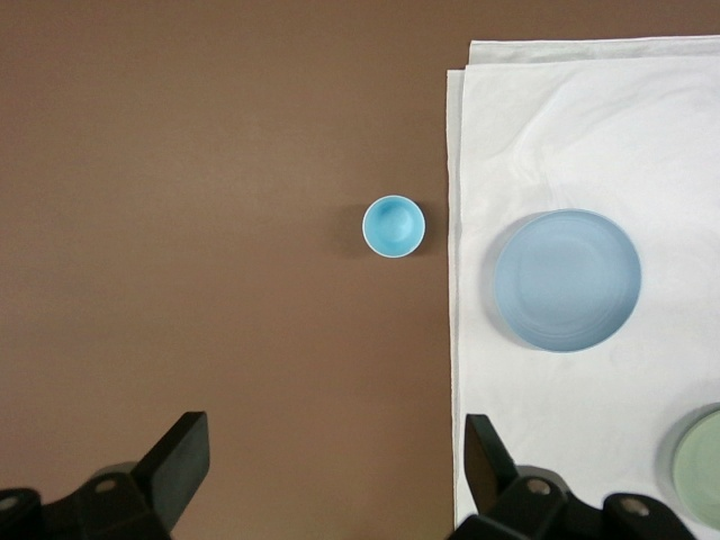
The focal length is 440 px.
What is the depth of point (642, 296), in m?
0.604
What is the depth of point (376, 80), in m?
0.590
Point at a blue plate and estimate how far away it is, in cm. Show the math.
Location: (569, 280)
Endpoints: (479, 280), (641, 280)
Span in the image = 641 - 479 = 162 px
Real span ≈ 21.8 cm
Depth = focal length * real span / span in the image = 440 * 21.8 / 162 = 59.2 cm
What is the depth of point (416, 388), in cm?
64.2
